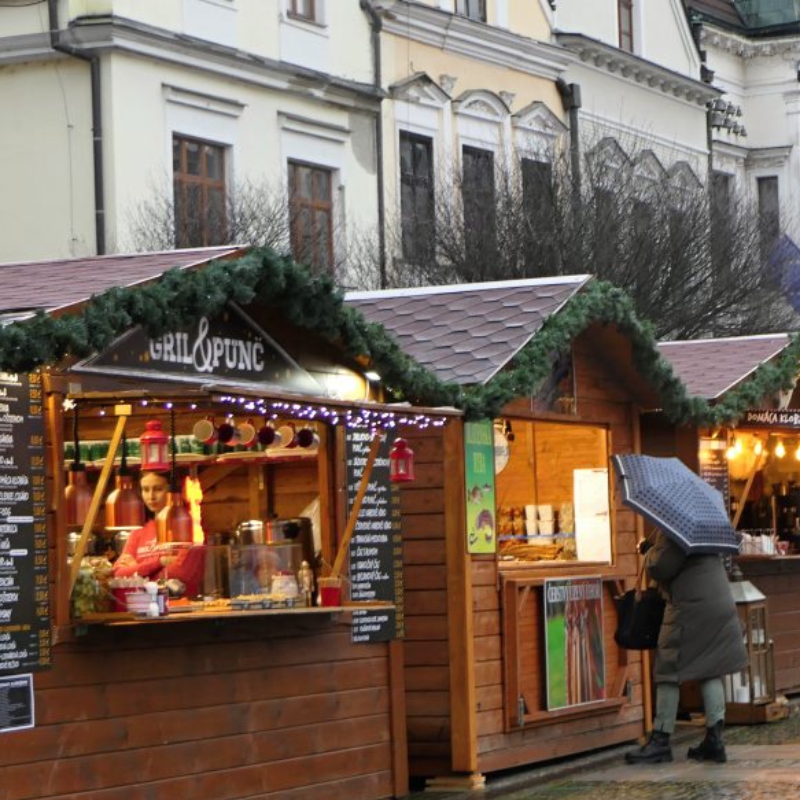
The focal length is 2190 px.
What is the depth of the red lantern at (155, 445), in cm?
1140.2
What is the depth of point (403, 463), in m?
13.156
